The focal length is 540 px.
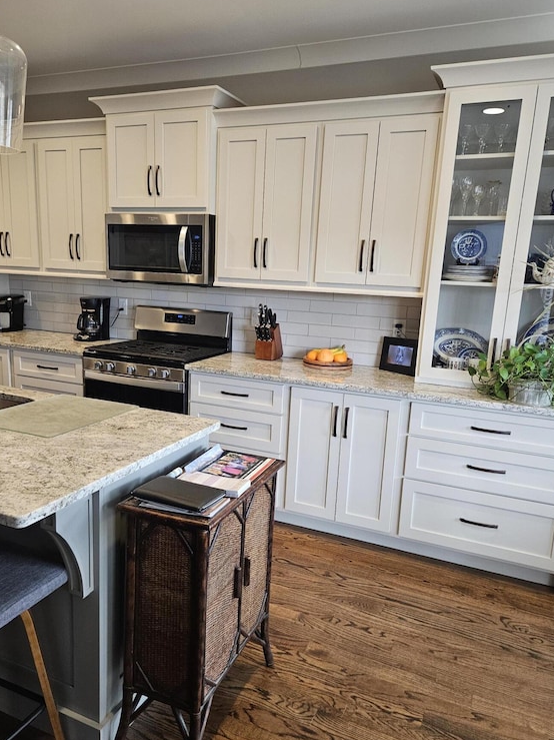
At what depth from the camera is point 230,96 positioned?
3.37 m

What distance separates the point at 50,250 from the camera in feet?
13.0

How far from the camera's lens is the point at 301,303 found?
11.7 ft

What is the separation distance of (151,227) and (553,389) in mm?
2513

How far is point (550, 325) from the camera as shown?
9.18 feet

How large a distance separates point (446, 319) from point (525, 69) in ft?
3.96

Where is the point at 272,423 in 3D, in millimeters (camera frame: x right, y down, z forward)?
(-27, 304, 3090)

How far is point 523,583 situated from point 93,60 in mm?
4096

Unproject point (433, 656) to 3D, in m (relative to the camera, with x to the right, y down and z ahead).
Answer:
(0.63, 1.15, 2.16)

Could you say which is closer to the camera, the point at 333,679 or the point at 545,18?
the point at 333,679

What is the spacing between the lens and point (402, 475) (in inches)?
113

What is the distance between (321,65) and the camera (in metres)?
3.33

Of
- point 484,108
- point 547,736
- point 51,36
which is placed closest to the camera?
point 547,736

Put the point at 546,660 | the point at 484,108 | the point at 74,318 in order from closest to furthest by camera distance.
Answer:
the point at 546,660 → the point at 484,108 → the point at 74,318

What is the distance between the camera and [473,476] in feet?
8.94

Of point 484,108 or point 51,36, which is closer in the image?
point 484,108

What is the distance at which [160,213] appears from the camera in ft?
11.3

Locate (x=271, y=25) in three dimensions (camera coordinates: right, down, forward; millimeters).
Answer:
(-32, -1873, 3016)

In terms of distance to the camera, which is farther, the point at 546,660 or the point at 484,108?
the point at 484,108

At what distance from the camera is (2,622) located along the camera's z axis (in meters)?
1.26

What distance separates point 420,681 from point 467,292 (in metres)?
1.88

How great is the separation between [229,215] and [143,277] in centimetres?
70

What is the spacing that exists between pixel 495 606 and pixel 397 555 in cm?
57
